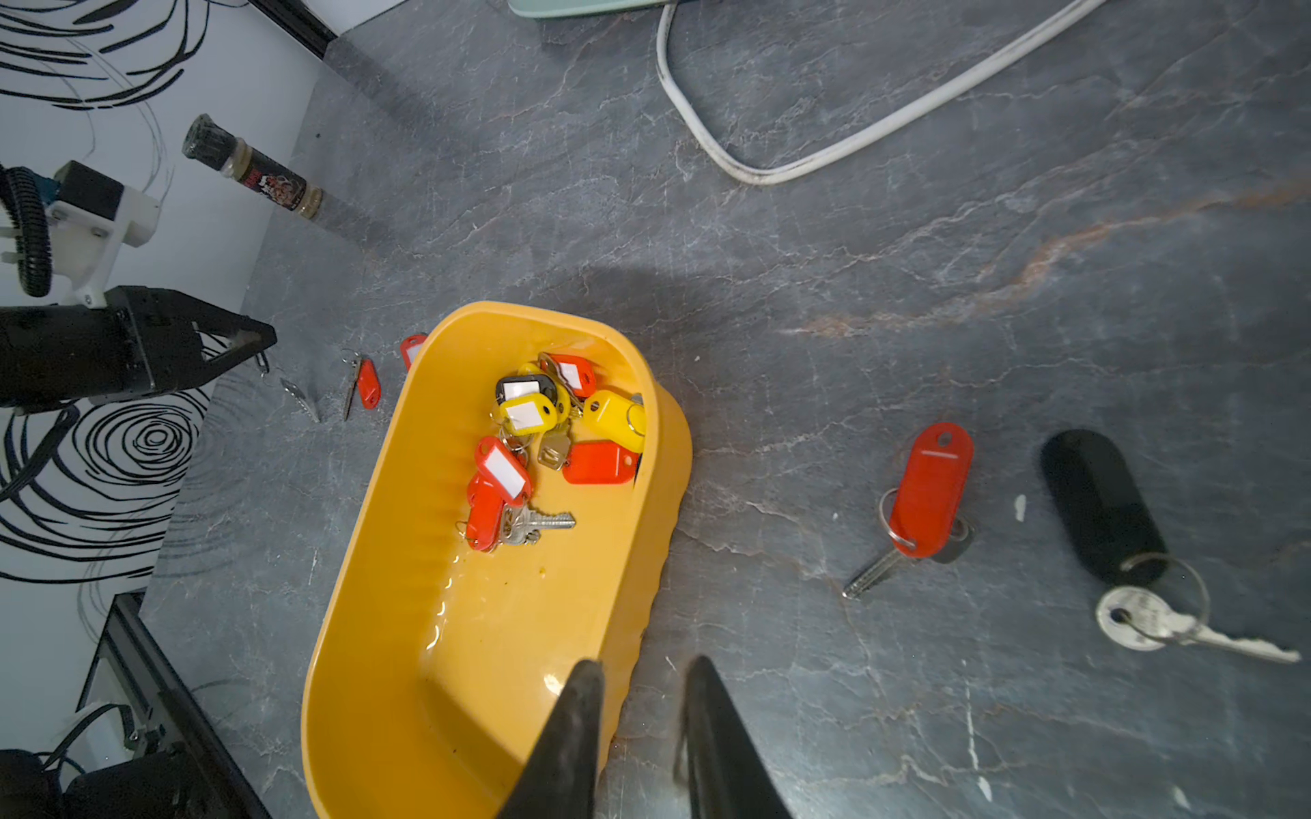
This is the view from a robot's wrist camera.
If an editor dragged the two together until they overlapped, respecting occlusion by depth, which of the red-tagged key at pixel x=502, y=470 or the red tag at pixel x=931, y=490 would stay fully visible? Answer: the red tag
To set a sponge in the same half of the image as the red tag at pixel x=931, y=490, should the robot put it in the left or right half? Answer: right
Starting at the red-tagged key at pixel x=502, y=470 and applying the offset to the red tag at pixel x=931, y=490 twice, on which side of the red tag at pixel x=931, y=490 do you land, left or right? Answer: right
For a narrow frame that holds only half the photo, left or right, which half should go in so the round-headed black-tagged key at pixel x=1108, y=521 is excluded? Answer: left
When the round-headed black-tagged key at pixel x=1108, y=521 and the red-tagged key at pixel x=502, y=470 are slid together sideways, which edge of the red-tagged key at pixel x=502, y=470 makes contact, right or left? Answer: right
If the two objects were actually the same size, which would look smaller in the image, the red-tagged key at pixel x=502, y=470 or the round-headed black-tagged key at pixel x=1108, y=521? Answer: the red-tagged key
